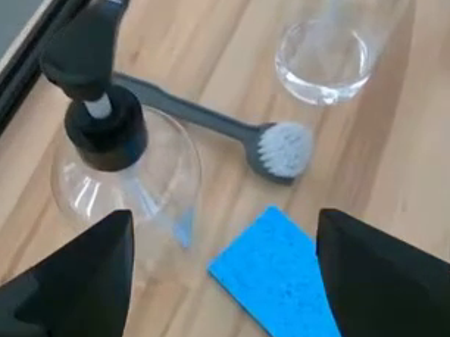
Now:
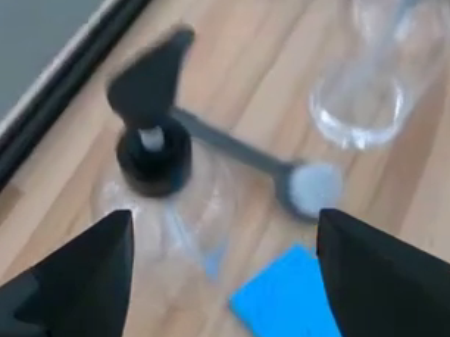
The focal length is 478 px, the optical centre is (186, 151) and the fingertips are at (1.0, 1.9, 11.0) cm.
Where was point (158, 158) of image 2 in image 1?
[108, 127]
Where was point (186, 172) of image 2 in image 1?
[141, 140]
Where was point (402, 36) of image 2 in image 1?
out of view
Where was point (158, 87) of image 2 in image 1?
[96, 53]
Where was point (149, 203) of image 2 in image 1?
[107, 177]
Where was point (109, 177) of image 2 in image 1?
[66, 154]
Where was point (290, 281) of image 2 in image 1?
[268, 245]
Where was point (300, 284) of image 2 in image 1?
[279, 248]
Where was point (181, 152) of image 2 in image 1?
[132, 119]
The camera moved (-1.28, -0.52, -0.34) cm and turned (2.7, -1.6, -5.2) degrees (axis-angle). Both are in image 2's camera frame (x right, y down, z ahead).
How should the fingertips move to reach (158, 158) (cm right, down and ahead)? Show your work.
In image 1: (108, 127)
Lens distortion: small
Without the rotation = (108, 127) rotated by (-2.7, 1.6, 5.2) degrees = (123, 143)
Shift in x = 123 - 158 = -35 px
Pixels from centre = 123 - 186 = -63 px
Depth = (focal length * move right - pixels from centre * move ahead) / shift = (478 * (-1.28) - (-63) * (-0.34)) / (-35) = (-611.84 - 21.42) / (-35) = -633.26 / (-35) = 18.1 cm
Right of the camera = (x - centre x) * depth / focal length = (158 - 186) * 18.1 / 478 = -1.1 cm
Down from the camera = (y - centre y) * depth / focal length = (158 - 151) * 18.1 / 478 = 0.3 cm
From the fingertips = (right, down, depth) - fingertips = (-1.1, 0.3, 18.1) - (1.0, 1.9, 11.0) = (-2.1, -1.6, 7.1) cm
Would closing now pinch that exact spot? no
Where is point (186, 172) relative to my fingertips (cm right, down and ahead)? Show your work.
In image 1: (141, 140)
Lens distortion: small
Without the rotation = (141, 140) rotated by (-2.7, 1.6, 5.2) degrees = (155, 159)
Shift in x = 155 - 186 = -31 px
Pixels from centre = 155 - 186 = -31 px
Depth = (focal length * move right - pixels from centre * move ahead) / shift = (478 * (-1.28) - (-31) * (-0.34)) / (-31) = (-611.84 - 10.54) / (-31) = -622.38 / (-31) = 20.1 cm
Right of the camera = (x - centre x) * depth / focal length = (186 - 186) * 20.1 / 478 = 0.0 cm
Down from the camera = (y - centre y) * depth / focal length = (172 - 151) * 20.1 / 478 = 0.9 cm
From the fingertips = (right, down, depth) - fingertips = (0.0, 0.9, 20.1) - (1.0, 1.9, 11.0) = (-1.0, -1.0, 9.1) cm
Would closing now pinch that exact spot? no
